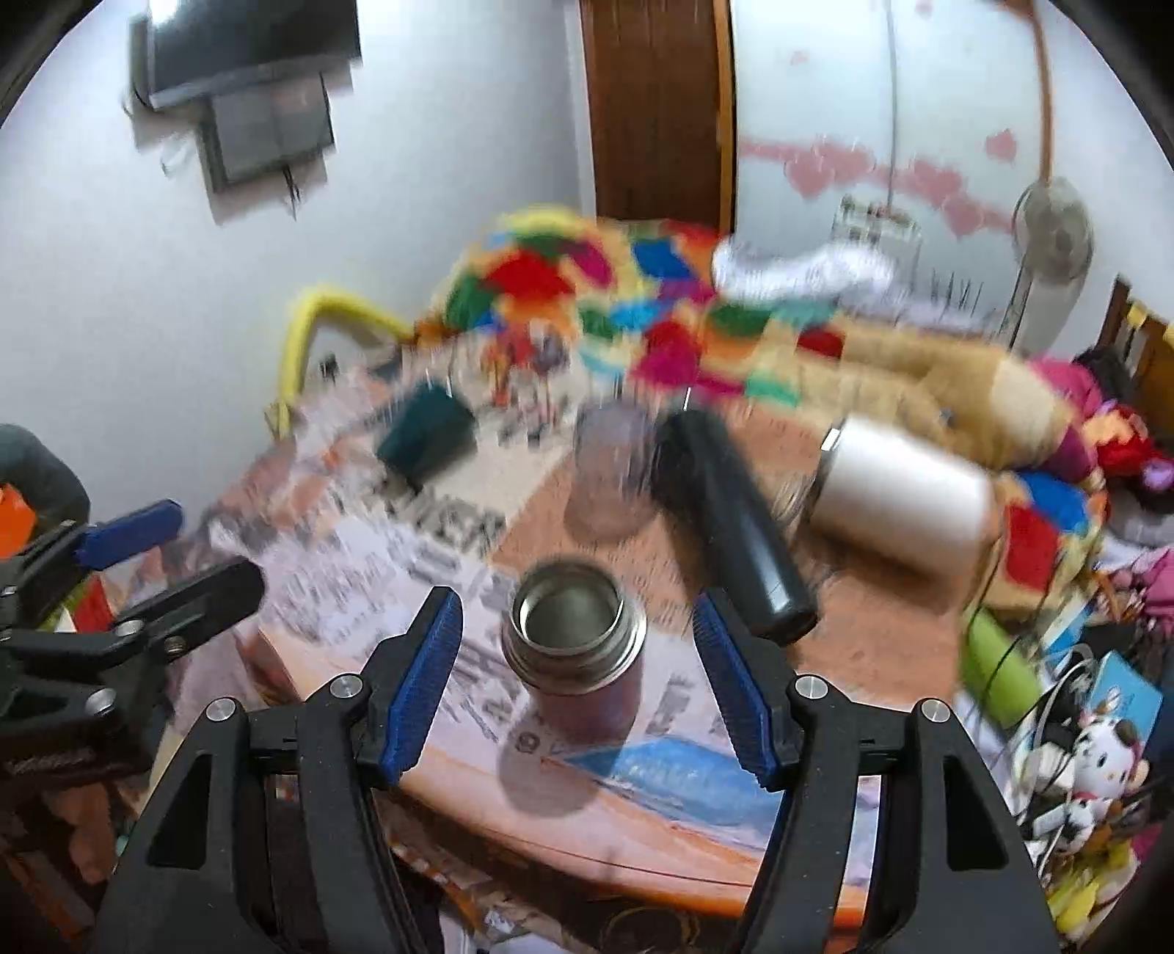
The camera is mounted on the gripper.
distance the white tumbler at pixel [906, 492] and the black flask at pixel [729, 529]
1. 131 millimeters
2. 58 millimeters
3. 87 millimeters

1.

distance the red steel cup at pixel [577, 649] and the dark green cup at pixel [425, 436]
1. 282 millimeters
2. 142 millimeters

1.

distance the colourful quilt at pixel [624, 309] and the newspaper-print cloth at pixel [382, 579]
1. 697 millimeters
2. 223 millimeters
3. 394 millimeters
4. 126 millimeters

1.

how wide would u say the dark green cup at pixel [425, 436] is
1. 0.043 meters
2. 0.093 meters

2.

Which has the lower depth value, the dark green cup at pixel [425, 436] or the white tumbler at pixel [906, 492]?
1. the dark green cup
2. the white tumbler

2.

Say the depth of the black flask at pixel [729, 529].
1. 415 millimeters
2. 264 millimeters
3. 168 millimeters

2.

